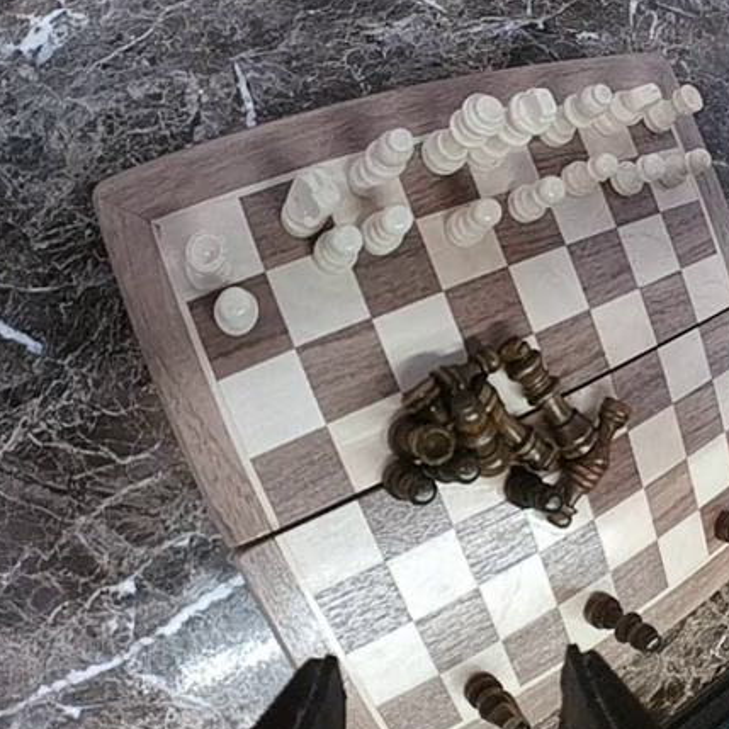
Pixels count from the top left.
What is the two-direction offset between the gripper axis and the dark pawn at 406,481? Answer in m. left by 0.014 and down by 0.026
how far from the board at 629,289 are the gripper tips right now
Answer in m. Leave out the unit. 0.206
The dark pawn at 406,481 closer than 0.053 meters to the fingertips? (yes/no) no
